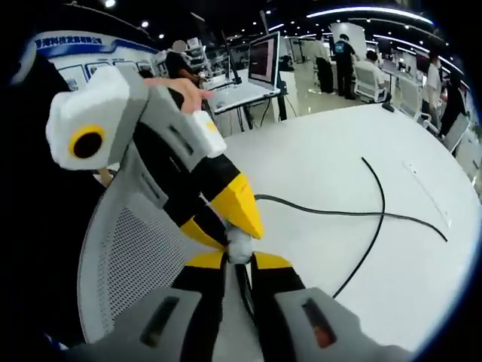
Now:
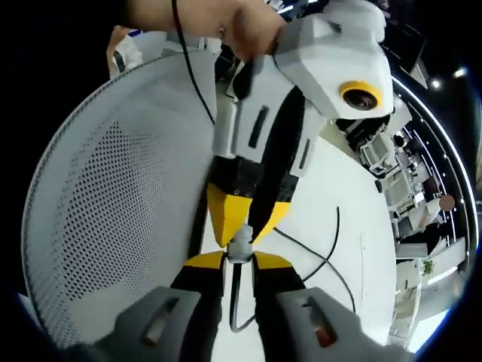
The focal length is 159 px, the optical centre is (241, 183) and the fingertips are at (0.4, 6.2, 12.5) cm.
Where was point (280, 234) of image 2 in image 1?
[321, 214]
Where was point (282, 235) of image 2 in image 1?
[323, 214]
